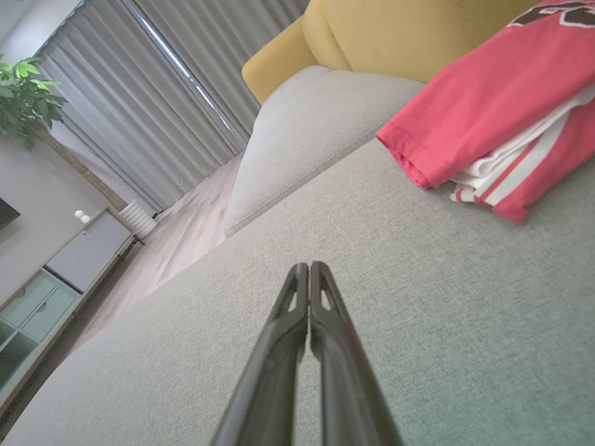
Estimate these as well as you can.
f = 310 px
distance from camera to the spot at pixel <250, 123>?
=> around 11.9 feet
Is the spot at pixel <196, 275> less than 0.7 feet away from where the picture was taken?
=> no
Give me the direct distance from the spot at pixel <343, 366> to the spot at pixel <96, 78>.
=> around 13.9 feet
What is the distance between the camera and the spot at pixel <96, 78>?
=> around 11.0 feet
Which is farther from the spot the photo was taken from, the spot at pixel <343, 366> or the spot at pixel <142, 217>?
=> the spot at pixel <142, 217>
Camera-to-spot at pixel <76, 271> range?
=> around 7.4 feet
